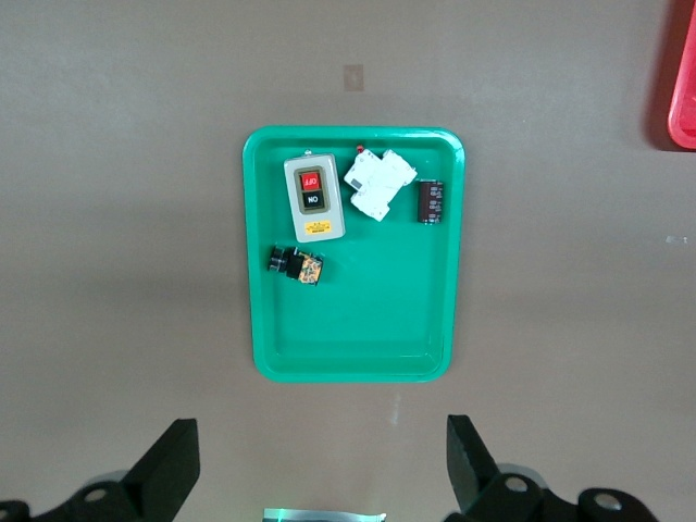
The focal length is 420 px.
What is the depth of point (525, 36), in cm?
48.9
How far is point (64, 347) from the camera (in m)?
0.58
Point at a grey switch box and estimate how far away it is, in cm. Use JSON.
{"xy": [314, 200], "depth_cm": 48.4}
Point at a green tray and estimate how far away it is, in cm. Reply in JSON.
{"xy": [358, 317], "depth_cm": 57.8}
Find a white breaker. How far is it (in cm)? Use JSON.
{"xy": [378, 182], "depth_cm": 49.8}
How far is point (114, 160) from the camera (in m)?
0.52
